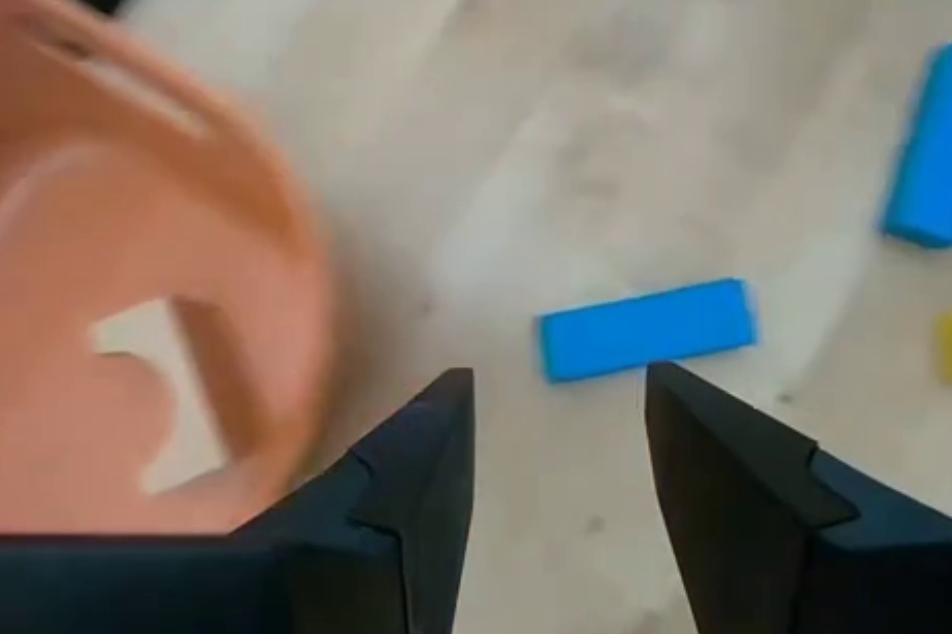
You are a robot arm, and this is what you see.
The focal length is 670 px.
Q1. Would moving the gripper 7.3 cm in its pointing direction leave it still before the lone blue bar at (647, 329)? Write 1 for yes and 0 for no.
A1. 1

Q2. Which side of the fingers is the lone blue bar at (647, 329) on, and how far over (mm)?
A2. Right: 43 mm

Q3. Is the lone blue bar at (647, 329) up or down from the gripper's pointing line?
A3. Down

